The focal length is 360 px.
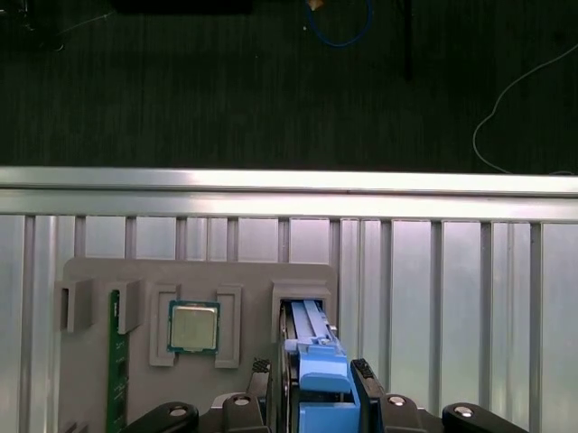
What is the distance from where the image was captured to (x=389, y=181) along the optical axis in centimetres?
27.8

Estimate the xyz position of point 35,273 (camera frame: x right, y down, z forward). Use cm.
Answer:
(-19.6, 4.1, 27.3)

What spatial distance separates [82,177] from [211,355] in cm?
16.9

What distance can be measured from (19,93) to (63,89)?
139mm

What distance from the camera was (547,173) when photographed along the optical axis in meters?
1.12

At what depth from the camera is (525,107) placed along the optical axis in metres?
1.13

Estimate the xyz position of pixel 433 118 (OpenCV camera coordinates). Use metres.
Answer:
(0.451, -0.320, 1.114)

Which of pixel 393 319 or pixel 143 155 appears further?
pixel 143 155

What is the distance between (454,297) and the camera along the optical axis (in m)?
0.28

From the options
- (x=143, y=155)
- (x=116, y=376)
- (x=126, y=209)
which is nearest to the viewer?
(x=116, y=376)

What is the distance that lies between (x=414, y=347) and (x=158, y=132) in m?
1.02

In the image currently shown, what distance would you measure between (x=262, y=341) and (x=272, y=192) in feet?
0.37

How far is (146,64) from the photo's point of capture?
1.10 meters

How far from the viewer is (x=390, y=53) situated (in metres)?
1.12

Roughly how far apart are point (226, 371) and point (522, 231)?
0.25 metres

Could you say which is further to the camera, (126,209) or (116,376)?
(126,209)

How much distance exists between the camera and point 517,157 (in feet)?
3.67

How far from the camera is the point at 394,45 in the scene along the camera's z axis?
1.12m

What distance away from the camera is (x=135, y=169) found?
27.6cm

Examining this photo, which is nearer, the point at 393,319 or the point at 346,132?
the point at 393,319

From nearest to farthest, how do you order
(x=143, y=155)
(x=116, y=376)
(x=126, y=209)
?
(x=116, y=376)
(x=126, y=209)
(x=143, y=155)

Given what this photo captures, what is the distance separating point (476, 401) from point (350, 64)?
1048mm

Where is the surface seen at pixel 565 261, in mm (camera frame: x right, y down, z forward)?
(218, 32, 278)
